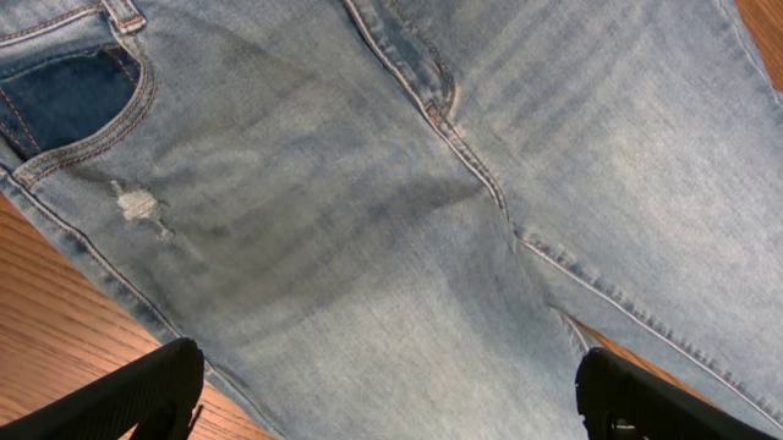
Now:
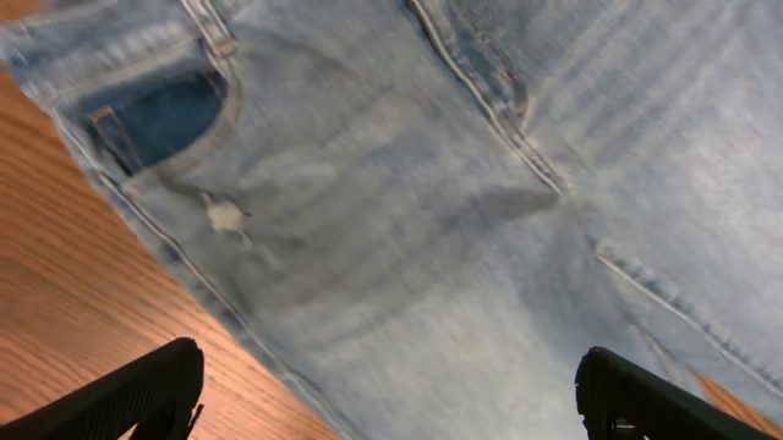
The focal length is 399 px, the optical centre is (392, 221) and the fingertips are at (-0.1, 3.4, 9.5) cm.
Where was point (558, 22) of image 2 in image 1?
[482, 14]
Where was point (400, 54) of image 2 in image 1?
[324, 41]
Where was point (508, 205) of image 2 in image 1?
[435, 194]
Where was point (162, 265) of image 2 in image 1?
[66, 258]
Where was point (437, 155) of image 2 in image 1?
[363, 144]
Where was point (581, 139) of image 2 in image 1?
[508, 129]
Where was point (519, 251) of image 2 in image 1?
[447, 238]
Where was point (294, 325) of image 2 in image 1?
[218, 319]
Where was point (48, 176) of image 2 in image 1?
out of view
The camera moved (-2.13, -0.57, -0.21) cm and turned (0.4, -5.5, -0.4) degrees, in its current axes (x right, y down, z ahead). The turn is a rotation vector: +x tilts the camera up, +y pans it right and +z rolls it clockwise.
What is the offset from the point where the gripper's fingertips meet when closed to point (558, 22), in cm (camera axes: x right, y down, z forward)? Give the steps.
Match in image 1: (482, 14)
Lens distortion: small
With the camera's turn undone = (482, 14) rotated by (-0.4, 5.5, 0.4) degrees = (524, 13)
Shift in x = 524 - 558 = -34 px
Pixels from centre = 524 - 392 = 132 px
Depth = (focal length * move right - pixels from centre * move ahead) / shift = (399 * (-2.13) - 132 * (-0.21)) / (-34) = (-849.87 - (-27.72)) / (-34) = -822.15 / (-34) = 24.2 cm
Right of the camera ≈ 10.2 cm
Down from the camera ≈ -12.2 cm
Offset = (right, down, depth) - fingertips = (10.2, -12.2, 24.2) - (-0.1, 3.4, 9.5) = (10.3, -15.6, 14.7) cm
Is that point where the fingertips would close? no
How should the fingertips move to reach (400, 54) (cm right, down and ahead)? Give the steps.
Match in image 1: (324, 41)
Lens distortion: small
With the camera's turn undone = (324, 41) rotated by (-0.4, 5.5, 0.4) degrees = (364, 46)
Shift in x = 364 - 400 = -36 px
Pixels from centre = 364 - 392 = -28 px
Depth = (focal length * move right - pixels from centre * move ahead) / shift = (399 * (-2.13) - (-28) * (-0.21)) / (-36) = (-849.87 - 5.88) / (-36) = -855.75 / (-36) = 23.8 cm
Right of the camera = (x - centre x) * depth / focal length = (400 - 392) * 23.8 / 399 = 0.5 cm
Down from the camera = (y - centre y) * depth / focal length = (54 - 221) * 23.8 / 399 = -10.0 cm
Offset = (right, down, depth) - fingertips = (0.5, -10.0, 23.8) - (-0.1, 3.4, 9.5) = (0.6, -13.4, 14.3) cm
Is that point where the fingertips would close? no
